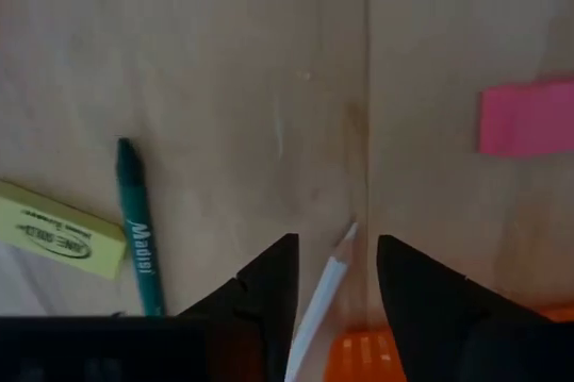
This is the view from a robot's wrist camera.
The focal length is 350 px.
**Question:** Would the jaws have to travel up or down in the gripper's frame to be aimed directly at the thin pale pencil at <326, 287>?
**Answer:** down

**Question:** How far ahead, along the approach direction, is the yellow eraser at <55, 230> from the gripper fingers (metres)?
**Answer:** 0.013 metres

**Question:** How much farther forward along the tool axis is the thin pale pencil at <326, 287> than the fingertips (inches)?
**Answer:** 0.7 inches

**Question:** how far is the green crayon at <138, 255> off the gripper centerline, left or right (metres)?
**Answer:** 0.073 metres to the left

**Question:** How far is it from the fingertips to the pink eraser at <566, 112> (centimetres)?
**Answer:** 7.7 centimetres

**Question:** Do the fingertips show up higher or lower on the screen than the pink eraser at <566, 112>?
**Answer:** lower

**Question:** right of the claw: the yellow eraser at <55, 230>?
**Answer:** no

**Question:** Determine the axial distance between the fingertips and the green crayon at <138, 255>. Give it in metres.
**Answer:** 0.013 metres

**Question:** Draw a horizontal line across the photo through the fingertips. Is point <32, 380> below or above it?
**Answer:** below

